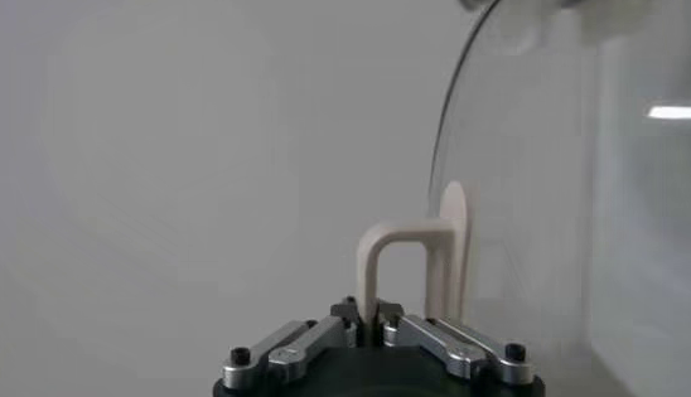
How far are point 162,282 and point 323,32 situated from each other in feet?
1.561

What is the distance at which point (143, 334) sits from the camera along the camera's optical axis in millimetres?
700

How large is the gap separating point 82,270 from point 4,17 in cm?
43.2

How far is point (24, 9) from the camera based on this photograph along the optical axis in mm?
665

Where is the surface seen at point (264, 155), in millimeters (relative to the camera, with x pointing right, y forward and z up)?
(-123, 630, 65)

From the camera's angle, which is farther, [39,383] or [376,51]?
[39,383]

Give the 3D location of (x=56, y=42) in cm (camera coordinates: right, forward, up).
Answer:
(-46.6, 66.5, 25.1)

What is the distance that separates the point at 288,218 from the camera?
2.100 feet

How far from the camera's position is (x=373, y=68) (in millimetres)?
594

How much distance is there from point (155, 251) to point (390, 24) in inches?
20.11

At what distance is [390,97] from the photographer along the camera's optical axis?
1.959 feet

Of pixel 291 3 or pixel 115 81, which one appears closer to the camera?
pixel 291 3

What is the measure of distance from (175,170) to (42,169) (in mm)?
250

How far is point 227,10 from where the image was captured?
24.00 inches

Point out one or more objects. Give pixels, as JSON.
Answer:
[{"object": "cover", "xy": [566, 190]}]

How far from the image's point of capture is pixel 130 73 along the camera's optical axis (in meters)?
0.650

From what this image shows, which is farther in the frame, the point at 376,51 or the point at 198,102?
the point at 198,102

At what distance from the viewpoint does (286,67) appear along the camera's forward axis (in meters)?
0.607
